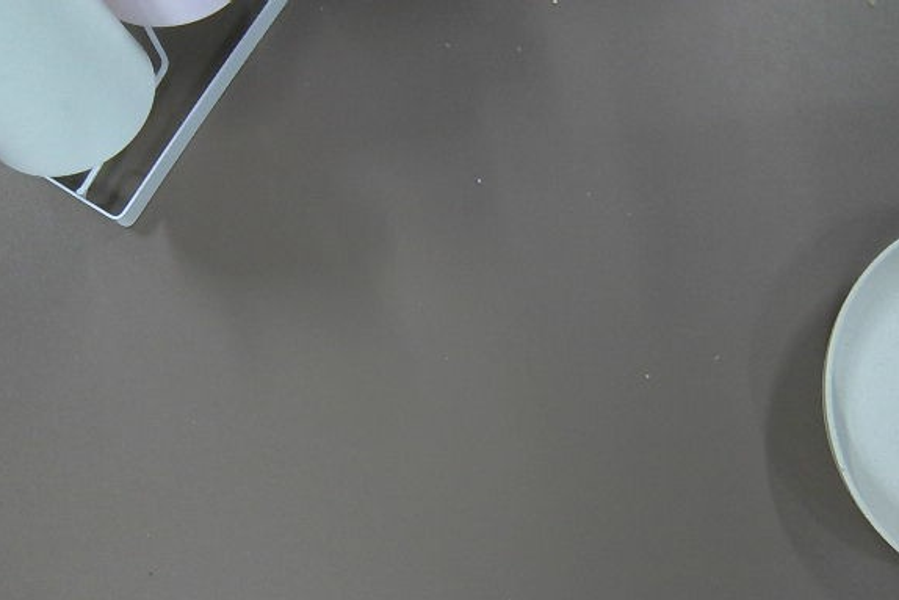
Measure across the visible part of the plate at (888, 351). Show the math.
True size ≈ 15.1 cm
Edge pixels: (886, 249), (886, 541)
Size in the image = 541 - 249 = 292 px
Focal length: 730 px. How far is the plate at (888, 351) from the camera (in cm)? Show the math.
Distance from the camera = focal length * true size / size in the image = 730 * 15.1 / 292 = 37.8 cm
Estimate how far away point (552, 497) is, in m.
0.380
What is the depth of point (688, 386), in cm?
38.7
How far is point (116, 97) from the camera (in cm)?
29.1
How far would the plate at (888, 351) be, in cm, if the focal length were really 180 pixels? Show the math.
Distance from the camera = focal length * true size / size in the image = 180 * 15.1 / 292 = 9.3 cm
